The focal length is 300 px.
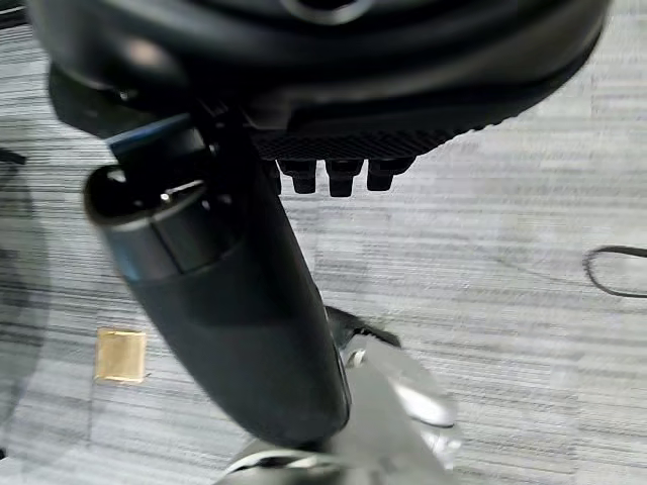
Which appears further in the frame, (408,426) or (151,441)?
(151,441)

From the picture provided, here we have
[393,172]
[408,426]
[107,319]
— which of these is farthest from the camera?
[107,319]

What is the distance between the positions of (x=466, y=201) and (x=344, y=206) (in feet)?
0.809

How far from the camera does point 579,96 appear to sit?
61.1cm

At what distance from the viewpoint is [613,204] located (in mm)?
579

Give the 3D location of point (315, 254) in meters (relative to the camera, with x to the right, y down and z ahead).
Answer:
(-0.015, 0.003, 0.647)

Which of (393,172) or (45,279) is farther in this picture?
(45,279)

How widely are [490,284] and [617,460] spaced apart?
1.254 ft

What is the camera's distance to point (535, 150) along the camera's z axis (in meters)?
0.611

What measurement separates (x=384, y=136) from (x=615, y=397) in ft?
2.521

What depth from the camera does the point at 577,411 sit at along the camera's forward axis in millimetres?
559

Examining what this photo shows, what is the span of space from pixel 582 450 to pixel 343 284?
1.739ft

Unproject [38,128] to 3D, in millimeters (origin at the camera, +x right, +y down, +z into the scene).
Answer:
(-742, -323, 794)

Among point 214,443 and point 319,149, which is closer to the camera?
point 319,149

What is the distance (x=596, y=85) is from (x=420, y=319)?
0.591m

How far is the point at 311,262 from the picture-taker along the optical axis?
0.646 m

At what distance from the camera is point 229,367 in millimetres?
68

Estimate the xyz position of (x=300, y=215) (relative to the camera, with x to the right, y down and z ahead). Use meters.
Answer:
(-0.048, -0.080, 0.663)

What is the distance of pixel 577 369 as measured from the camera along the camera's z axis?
22.21 inches

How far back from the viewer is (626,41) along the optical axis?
2.002 ft

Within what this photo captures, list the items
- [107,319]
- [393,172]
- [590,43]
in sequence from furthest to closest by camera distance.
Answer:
1. [107,319]
2. [393,172]
3. [590,43]

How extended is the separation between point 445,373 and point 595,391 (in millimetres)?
268

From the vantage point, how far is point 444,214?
0.621m
